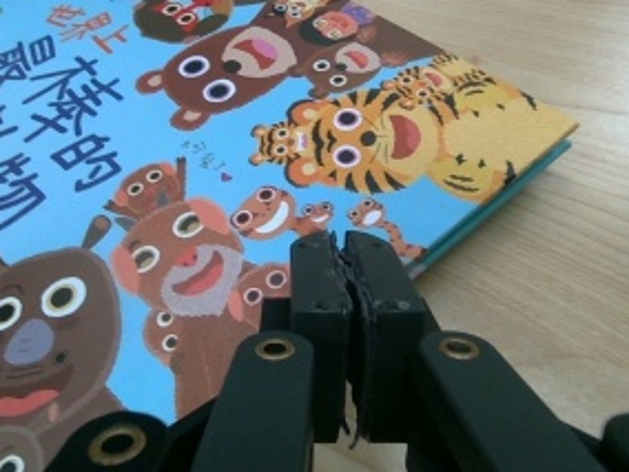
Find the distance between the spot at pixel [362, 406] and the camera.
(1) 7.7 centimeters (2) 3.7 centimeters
(1)
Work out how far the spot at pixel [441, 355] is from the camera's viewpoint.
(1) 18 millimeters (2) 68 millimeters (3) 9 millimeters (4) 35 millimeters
(2)
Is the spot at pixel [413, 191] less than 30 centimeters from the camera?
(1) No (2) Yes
(2)
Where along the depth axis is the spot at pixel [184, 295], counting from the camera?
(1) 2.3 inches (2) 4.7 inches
(2)
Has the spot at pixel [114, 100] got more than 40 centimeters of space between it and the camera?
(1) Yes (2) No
(2)
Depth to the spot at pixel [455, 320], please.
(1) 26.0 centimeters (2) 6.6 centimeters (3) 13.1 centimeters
(3)
